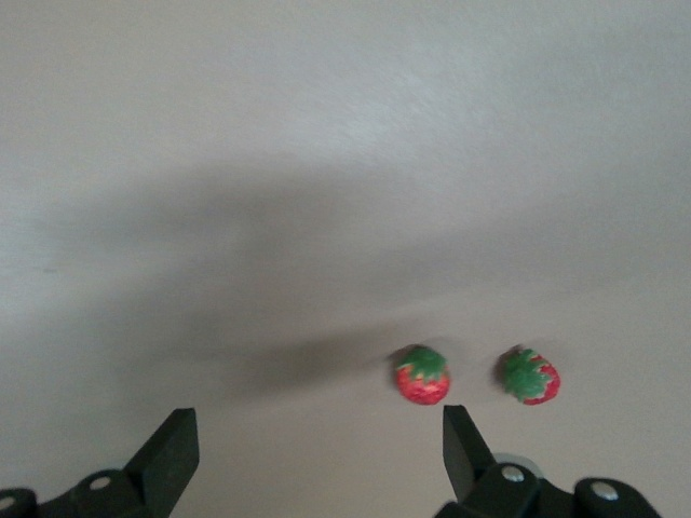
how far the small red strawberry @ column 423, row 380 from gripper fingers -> 3.5 inches
